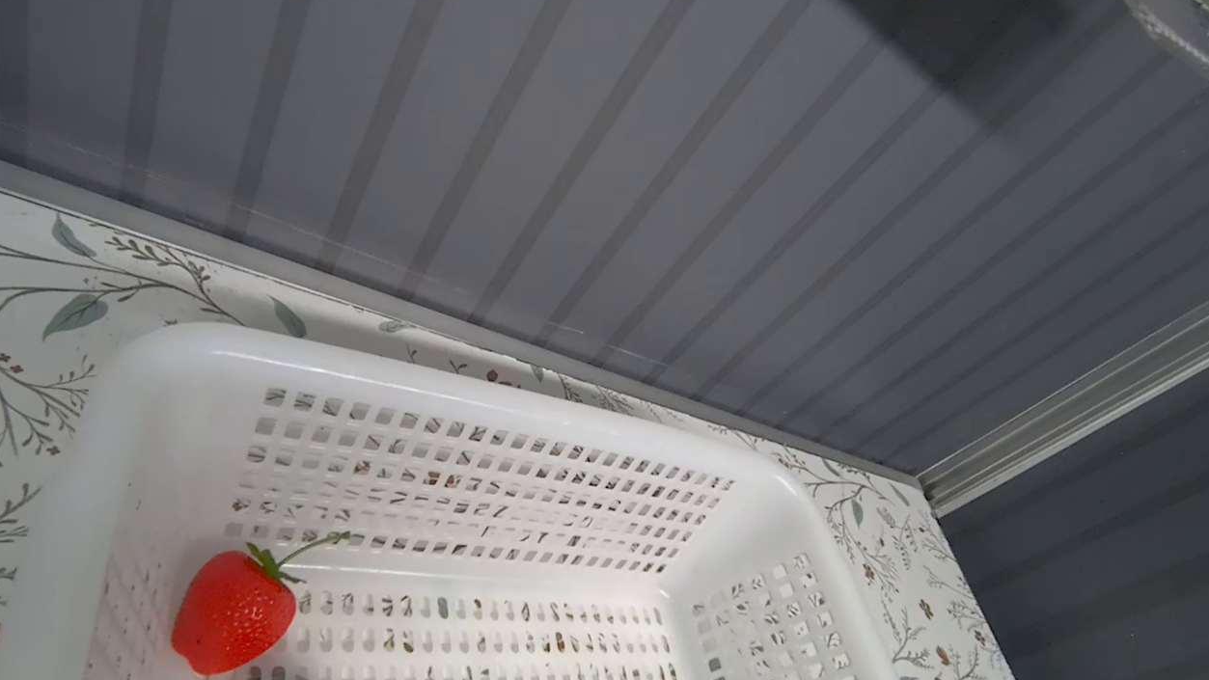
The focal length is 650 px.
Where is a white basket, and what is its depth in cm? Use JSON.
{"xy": [587, 638], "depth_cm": 36.5}
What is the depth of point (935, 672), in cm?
53.4
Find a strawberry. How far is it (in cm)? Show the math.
Location: (233, 621)
Endpoints: (209, 560), (293, 616)
Size in the image = sqrt((293 - 209)**2 + (616 - 560)**2) = 101 px
Actual size ~ 3.8 cm
Distance = focal length * actual size / size in the image = 650 * 3.8 / 101 = 24.5 cm
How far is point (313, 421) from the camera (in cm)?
25.0
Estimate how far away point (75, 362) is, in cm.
29.6
